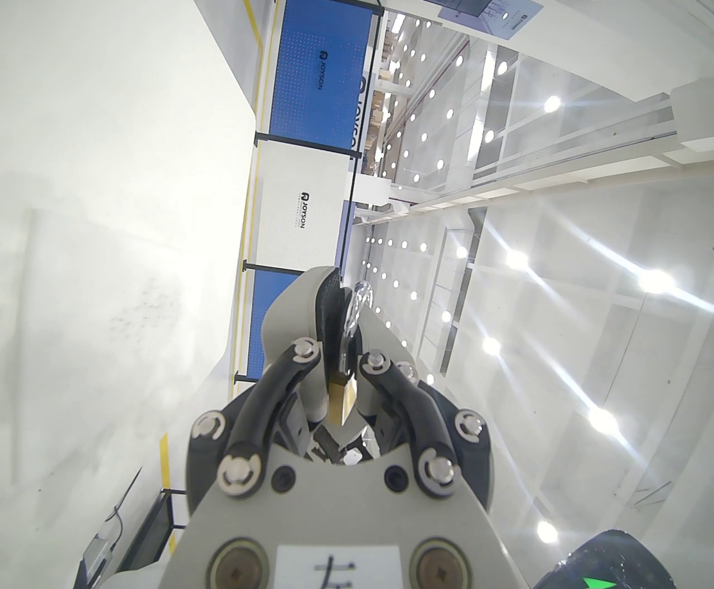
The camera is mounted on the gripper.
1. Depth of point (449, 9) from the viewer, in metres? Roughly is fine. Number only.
2.41
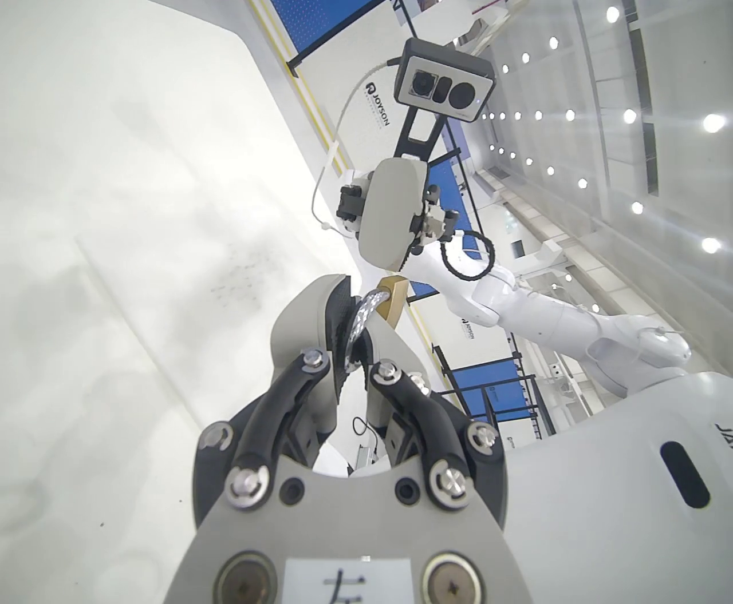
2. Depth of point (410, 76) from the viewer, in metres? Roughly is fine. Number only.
0.19
